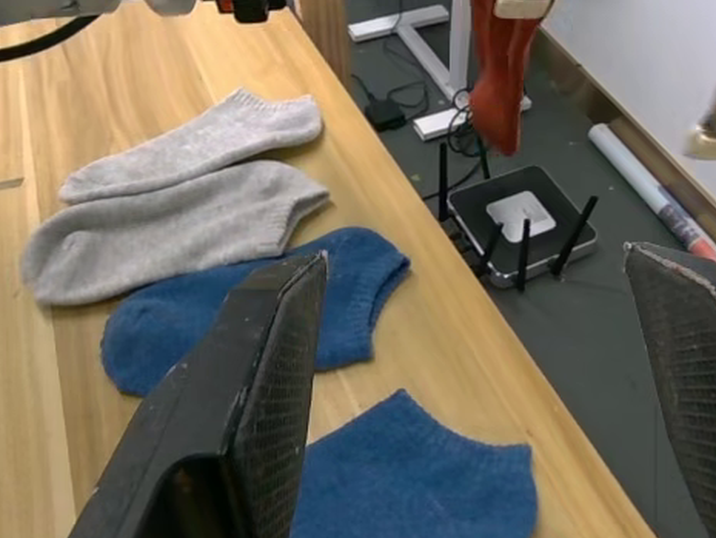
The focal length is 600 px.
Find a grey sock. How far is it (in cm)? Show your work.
Location: (97, 250)
Edge pixels: (22, 269), (326, 192)
Size in pixels = sqrt((326 - 22)^2 + (269 - 192)^2) = 314 px
Physical size: about 19.2 cm
Depth = focal length * physical size / size in pixels = 600 * 19.2 / 314 = 36.7 cm
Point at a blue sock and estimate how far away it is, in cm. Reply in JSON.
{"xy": [399, 492], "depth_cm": 28.9}
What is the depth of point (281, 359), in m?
0.08
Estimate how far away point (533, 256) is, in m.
1.16
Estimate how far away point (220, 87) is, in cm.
52.2
